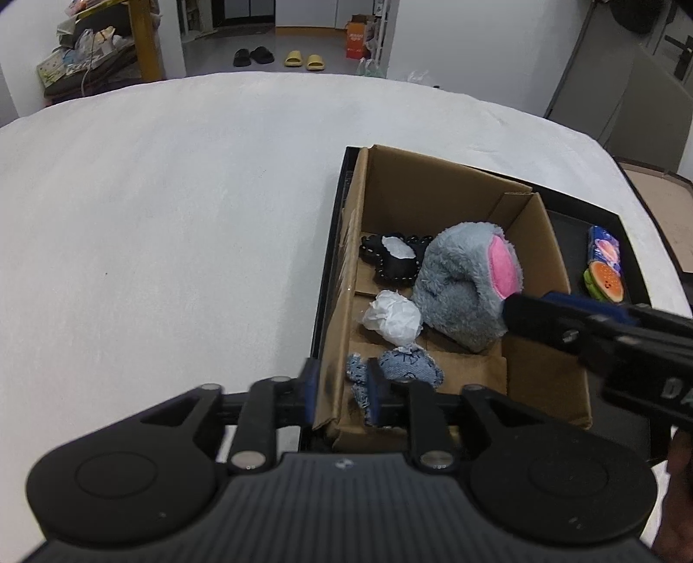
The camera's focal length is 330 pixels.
Question: What is the distance between the camera and the cardboard box seen at column 459, row 182, in mm? Tell me briefly.
Answer: 220 mm, roughly.

Question: closer to camera: the denim soft toy seen at column 407, row 368 or the blue packet seen at column 604, row 249? Tell me briefly.
Answer: The denim soft toy, by the look of it.

Question: Work out how far the white table seen at column 173, row 217 is from the camera's viewpoint. [mm] Answer in a sentence.
Answer: The depth is 288 mm.

Question: Which is nearer in depth, the white crumpled wad seen at column 392, row 318 or the burger-shaped toy seen at column 604, row 282? Answer in a sentence.
Answer: That would be the white crumpled wad.

Question: Need depth of the spot at column 238, row 416 from the camera. [mm] Answer in a sentence.
Answer: The spot at column 238, row 416 sits about 89 mm away.

Question: In terms of depth, which comes first from the camera: the spot at column 584, row 154 or the spot at column 442, row 198? Answer in a sentence.
Answer: Pretty sure it's the spot at column 442, row 198.

